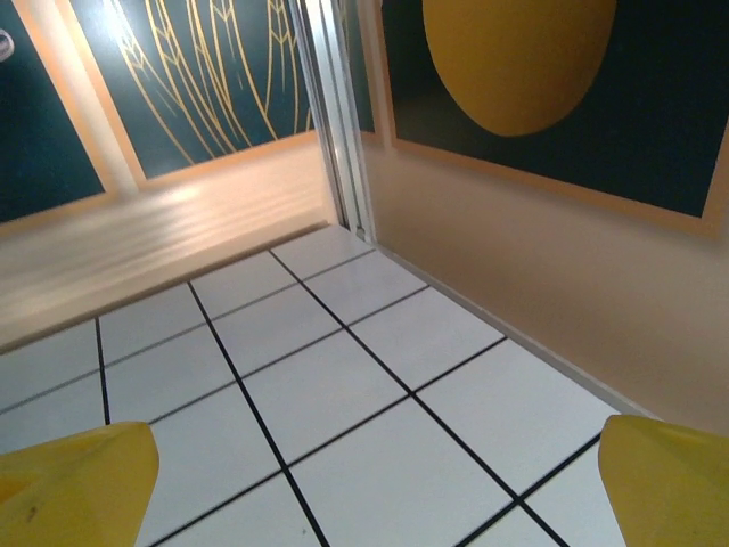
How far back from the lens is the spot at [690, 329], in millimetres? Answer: Its depth is about 283 millimetres.
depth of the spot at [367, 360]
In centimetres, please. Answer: I'd estimate 36.0 centimetres.
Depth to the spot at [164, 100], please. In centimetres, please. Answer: 47.2 centimetres from the camera.
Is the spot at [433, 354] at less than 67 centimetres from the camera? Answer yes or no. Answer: yes
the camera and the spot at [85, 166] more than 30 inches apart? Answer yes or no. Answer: no
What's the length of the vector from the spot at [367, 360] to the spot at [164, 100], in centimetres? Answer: roughly 35.0 centimetres
